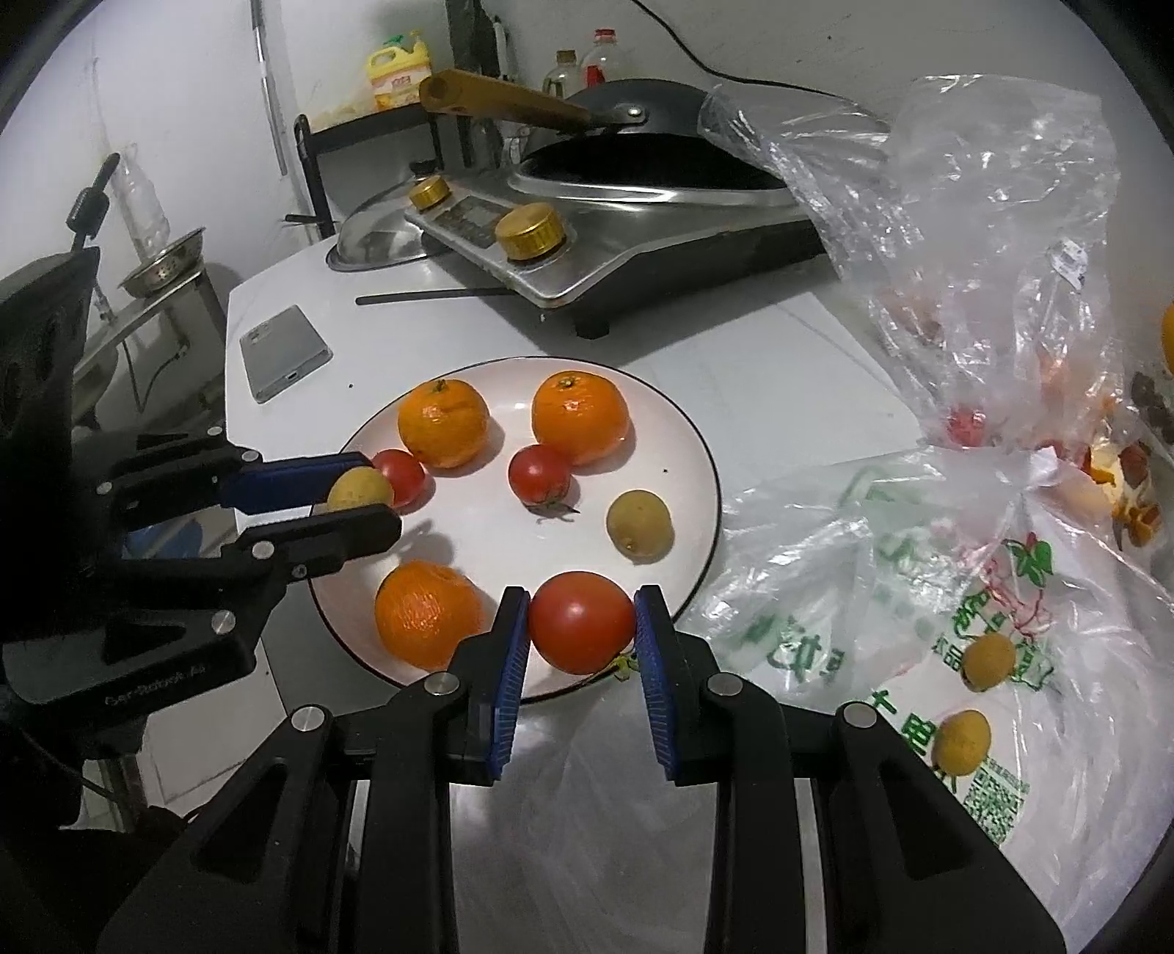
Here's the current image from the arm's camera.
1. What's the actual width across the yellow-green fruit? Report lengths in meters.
Approximately 0.025 m.
